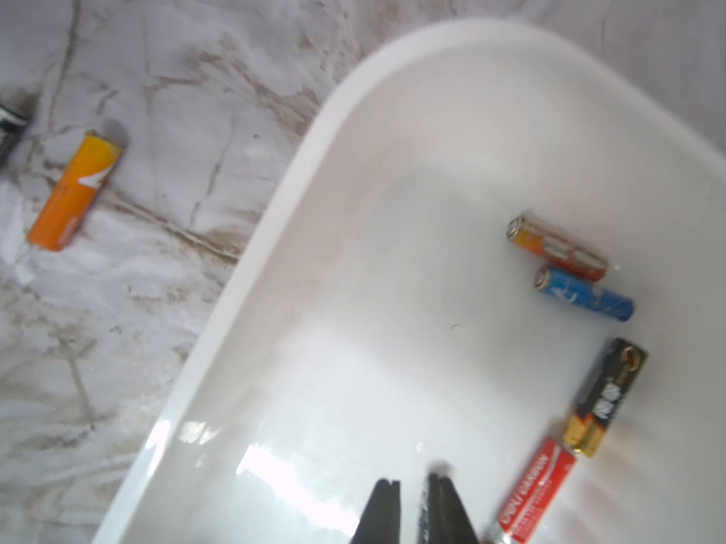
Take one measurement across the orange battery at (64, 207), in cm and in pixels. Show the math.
Real span ≈ 4.2 cm
Endpoints: (42, 247), (105, 140)
Apparent span = √((105 - 42)² + (247 - 140)²) = 124 px
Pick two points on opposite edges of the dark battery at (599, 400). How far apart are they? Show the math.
Real span ≈ 5.0 cm
Endpoints: (574, 449), (631, 343)
Apparent span = √((631 - 574)² + (449 - 343)²) = 120 px
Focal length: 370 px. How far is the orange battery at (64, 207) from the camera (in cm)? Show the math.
Depth = focal length · real span / apparent span = 370 · 4.2 / 124 = 12.5 cm
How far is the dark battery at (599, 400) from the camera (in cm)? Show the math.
Depth = focal length · real span / apparent span = 370 · 5.0 / 120 = 15.4 cm
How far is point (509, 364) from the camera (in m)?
0.160
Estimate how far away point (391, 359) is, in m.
0.154
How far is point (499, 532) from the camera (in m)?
0.166
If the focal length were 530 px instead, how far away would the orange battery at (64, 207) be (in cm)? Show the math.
Depth = focal length · real span / apparent span = 530 · 4.2 / 124 = 18.0 cm
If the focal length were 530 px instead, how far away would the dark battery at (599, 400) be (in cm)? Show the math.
Depth = focal length · real span / apparent span = 530 · 5.0 / 120 = 22.1 cm
